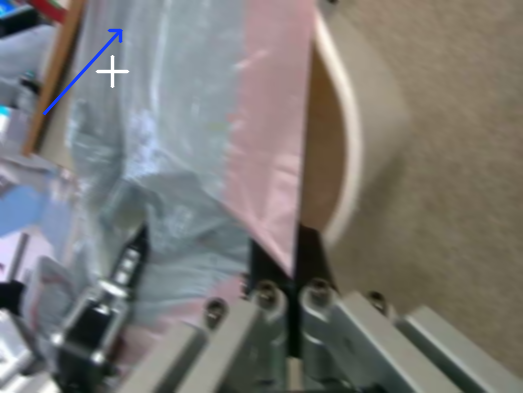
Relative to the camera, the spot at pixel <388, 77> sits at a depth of 50 cm.
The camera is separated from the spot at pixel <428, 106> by 44 cm.
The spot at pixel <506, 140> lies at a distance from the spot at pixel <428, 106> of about 11 cm.
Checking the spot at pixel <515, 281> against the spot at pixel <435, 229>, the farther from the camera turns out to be the spot at pixel <435, 229>.
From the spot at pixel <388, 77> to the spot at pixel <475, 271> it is 29 cm.
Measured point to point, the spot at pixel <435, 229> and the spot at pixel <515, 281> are 10 cm apart.
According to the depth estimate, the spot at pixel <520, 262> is 32 cm from the camera.
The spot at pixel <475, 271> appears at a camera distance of 35 cm.
